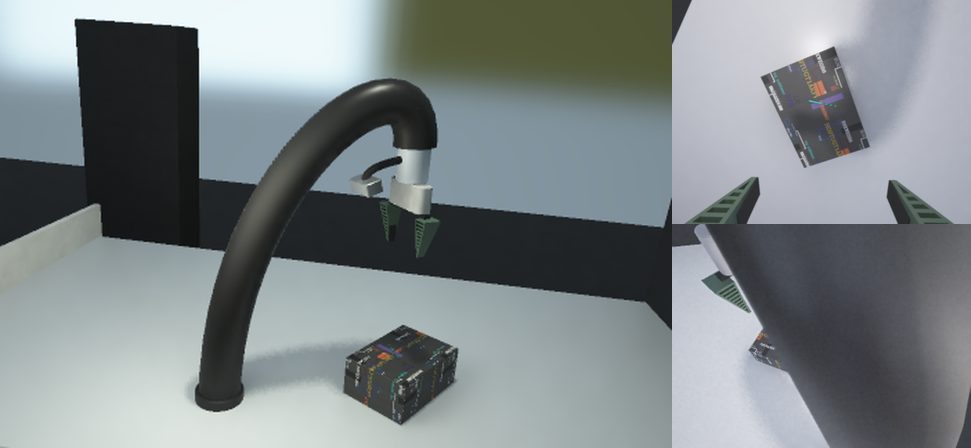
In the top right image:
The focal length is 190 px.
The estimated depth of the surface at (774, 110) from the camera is 16.8 inches.
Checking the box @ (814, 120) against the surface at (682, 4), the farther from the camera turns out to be the surface at (682, 4).
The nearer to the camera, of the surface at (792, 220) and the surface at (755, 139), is the surface at (755, 139).
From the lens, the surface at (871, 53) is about 15.1 inches away.
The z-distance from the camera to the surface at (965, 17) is 14.0 inches.
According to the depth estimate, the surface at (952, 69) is 15.1 inches from the camera.
